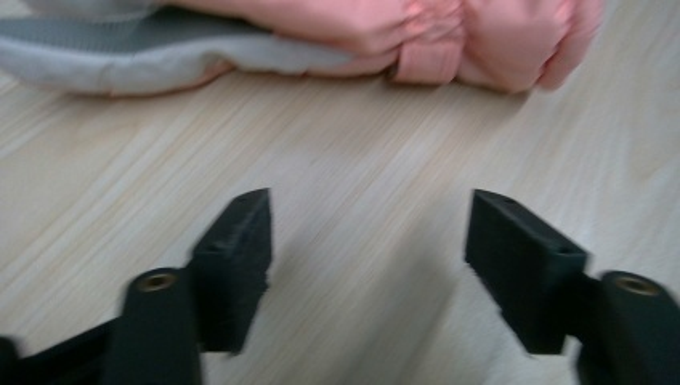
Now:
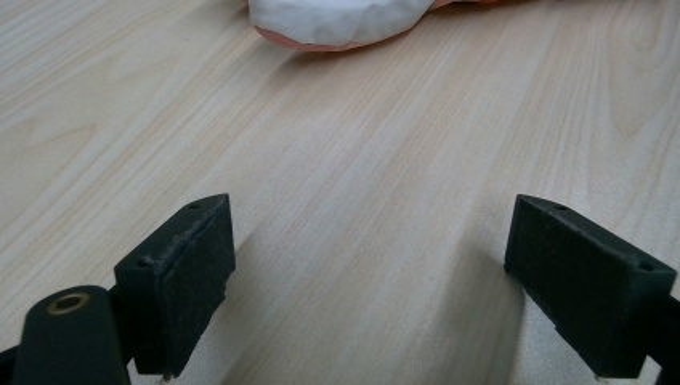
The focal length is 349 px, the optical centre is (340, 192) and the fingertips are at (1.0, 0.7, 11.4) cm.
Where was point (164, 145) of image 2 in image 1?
[202, 147]
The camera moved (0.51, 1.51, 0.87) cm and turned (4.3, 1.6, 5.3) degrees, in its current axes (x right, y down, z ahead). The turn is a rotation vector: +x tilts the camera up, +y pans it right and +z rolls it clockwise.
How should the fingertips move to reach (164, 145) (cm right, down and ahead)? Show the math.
Same point in image 1: (202, 147)
Lens distortion: small
Without the rotation = (202, 147) rotated by (-4.3, -1.6, -5.3) degrees = (189, 186)
Parallax in y = 186 − 145 = 41 px
Pixels from centre = 186 − 192 = -6 px
Depth = (focal length × move down − pixels from centre × move ahead) / parallax = (349 × 1.51 − (-6) × 0.87) / 41 = (526.99 − (-5.22)) / 41 = 532.21 / 41 = 13.0 cm
Right of the camera = (x − centre x) × depth / focal length = (164 − 340) × 13.0 / 349 = -6.6 cm
Down from the camera = (y − centre y) × depth / focal length = (145 − 192) × 13.0 / 349 = -1.8 cm
Offset = (right, down, depth) − fingertips = (-6.6, -1.8, 13.0) − (1.0, 0.7, 11.4) = (-7.6, -2.5, 1.6) cm
Between the fingers? no
